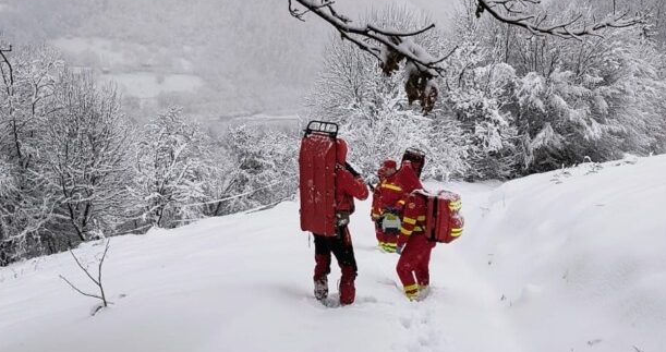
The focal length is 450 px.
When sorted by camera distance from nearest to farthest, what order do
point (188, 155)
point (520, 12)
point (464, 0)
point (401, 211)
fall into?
point (520, 12), point (401, 211), point (464, 0), point (188, 155)

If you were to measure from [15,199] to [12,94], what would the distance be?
442cm

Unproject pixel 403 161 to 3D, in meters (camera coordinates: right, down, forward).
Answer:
(0.77, -0.15, 4.84)

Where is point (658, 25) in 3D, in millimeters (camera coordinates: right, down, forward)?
(36941, -17008, 48292)

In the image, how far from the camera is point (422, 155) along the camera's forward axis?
4.85 metres

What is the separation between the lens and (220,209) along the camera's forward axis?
29.9 meters

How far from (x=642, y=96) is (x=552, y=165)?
5711 millimetres

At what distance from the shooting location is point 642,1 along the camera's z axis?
48.6 metres

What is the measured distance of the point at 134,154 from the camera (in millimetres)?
21624

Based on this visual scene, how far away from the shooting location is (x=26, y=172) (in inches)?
798

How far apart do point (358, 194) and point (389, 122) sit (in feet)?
44.0

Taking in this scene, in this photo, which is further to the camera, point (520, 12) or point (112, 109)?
point (112, 109)

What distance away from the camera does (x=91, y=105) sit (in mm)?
21304

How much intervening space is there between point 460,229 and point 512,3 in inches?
109

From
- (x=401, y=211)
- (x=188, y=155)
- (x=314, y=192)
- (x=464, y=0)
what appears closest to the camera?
(x=314, y=192)

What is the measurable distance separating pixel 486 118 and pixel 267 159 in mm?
17957

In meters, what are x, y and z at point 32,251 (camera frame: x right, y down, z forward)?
(-12.90, 3.21, 20.58)

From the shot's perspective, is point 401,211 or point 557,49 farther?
point 557,49

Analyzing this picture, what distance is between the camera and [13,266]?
10.5 m

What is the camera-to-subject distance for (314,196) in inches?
162

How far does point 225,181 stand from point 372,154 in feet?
58.7

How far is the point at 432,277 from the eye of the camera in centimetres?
586

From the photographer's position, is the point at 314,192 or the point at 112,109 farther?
the point at 112,109
